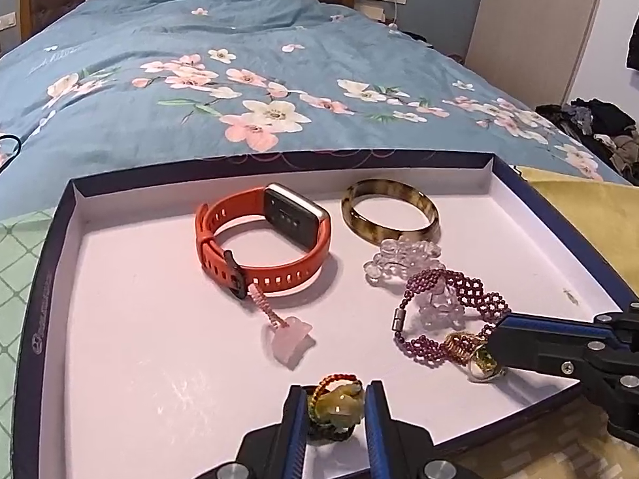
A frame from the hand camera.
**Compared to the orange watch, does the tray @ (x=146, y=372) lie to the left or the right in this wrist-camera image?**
left

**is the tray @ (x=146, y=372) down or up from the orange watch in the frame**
down

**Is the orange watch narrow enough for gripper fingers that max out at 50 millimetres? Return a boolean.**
false

